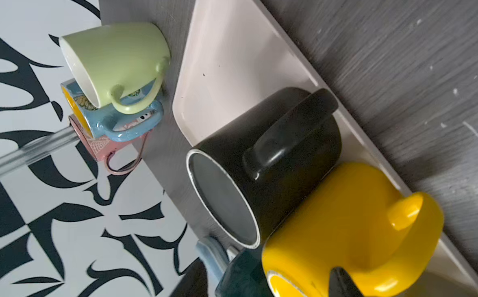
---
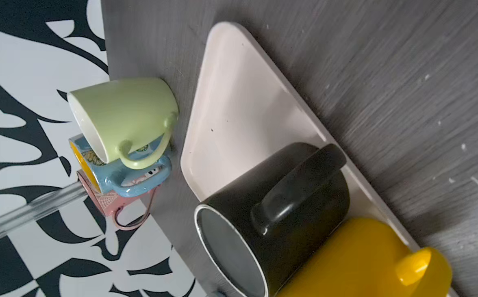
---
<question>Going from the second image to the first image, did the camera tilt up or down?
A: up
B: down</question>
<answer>B</answer>
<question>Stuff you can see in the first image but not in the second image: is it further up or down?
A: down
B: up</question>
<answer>A</answer>
